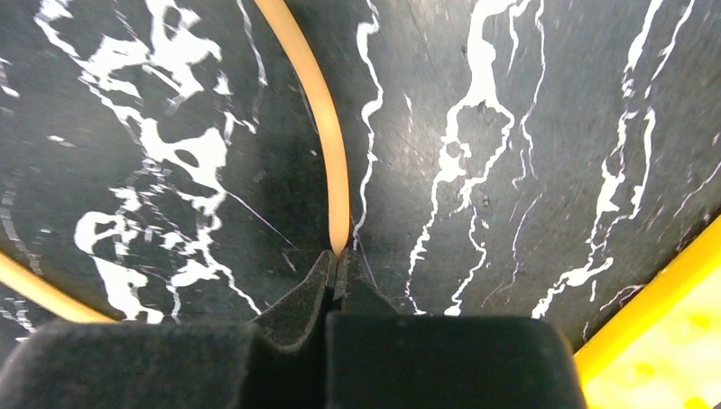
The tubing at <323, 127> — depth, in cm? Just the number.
13.0
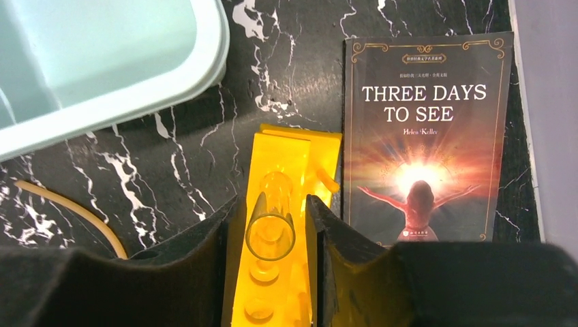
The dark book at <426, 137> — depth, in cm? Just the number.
27.8
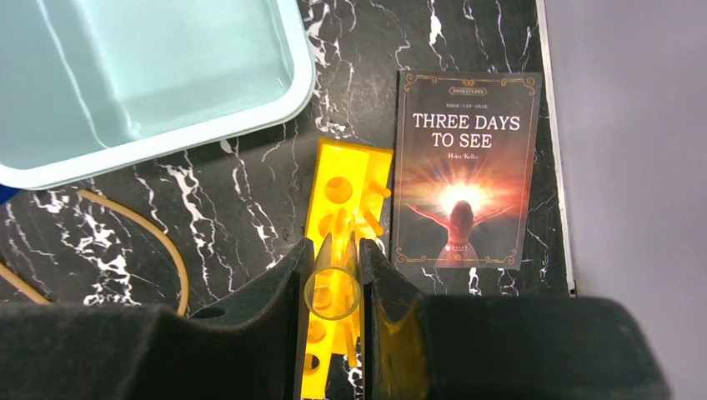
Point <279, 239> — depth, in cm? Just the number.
39.0
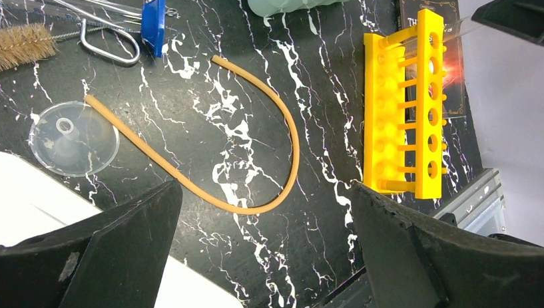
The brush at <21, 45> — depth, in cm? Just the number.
21.0
